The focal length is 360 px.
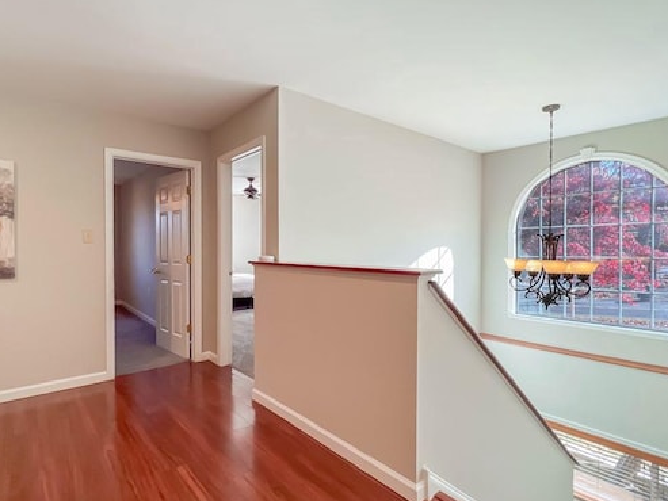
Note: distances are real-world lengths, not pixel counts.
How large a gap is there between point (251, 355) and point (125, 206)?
13.6 feet

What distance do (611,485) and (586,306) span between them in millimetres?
1919

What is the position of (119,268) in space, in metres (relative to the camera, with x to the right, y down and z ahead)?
(-4.14, 0.36, 6.72)

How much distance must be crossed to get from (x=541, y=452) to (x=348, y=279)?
204 centimetres

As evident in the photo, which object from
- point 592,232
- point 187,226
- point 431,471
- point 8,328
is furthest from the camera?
point 592,232

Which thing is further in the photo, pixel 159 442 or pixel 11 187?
pixel 11 187

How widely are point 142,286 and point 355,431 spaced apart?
16.2ft

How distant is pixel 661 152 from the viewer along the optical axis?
4025 millimetres

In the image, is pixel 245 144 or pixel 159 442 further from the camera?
pixel 245 144

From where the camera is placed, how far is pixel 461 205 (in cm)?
496

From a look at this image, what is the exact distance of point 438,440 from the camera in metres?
1.87

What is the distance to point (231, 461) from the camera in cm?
199

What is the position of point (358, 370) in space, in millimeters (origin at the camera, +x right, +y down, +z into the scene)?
(131, 676, 2031)

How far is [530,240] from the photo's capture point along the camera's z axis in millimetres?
5033

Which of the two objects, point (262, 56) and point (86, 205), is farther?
point (86, 205)

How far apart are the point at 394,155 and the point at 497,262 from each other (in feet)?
7.76

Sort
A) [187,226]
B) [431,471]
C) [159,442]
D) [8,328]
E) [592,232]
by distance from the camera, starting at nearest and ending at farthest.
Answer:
[431,471], [159,442], [8,328], [187,226], [592,232]

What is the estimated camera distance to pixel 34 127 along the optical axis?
9.41 feet

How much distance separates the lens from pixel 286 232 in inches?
115

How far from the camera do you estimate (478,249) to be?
209 inches

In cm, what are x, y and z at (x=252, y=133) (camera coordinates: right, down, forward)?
(-72, -102, 318)

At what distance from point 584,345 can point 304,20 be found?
4562mm

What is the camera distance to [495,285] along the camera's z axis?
5232 mm
